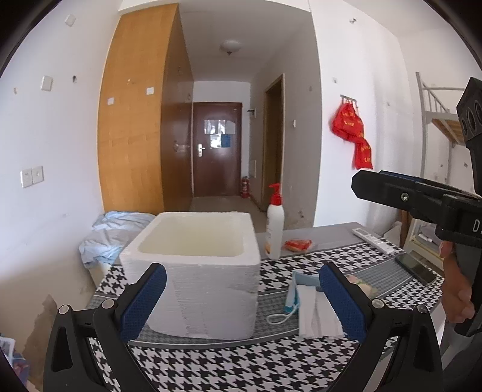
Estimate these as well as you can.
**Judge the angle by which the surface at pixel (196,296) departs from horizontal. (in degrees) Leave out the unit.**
89

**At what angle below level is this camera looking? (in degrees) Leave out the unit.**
15

